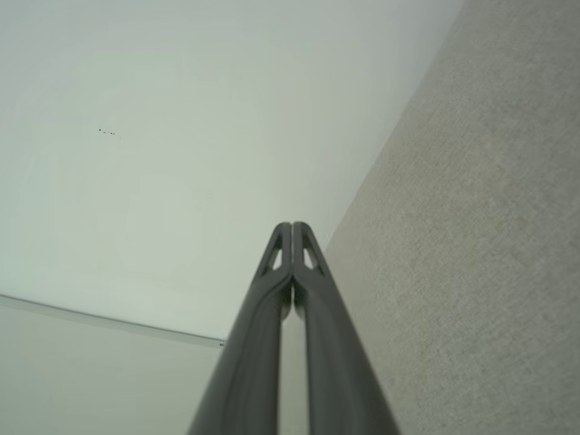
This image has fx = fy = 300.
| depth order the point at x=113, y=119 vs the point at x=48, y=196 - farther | the point at x=48, y=196 |
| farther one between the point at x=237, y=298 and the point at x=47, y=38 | the point at x=237, y=298 |
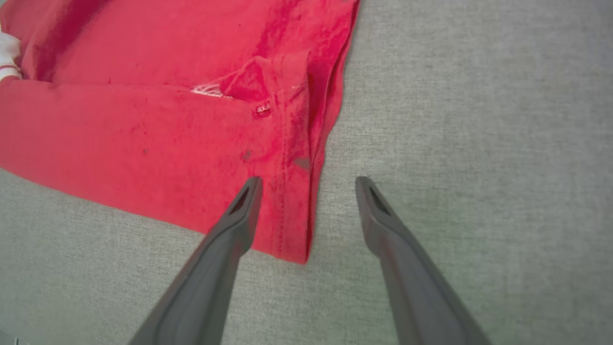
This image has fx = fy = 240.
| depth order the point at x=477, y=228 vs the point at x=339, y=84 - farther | the point at x=339, y=84 |
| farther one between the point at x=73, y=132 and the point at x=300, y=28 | the point at x=73, y=132 |
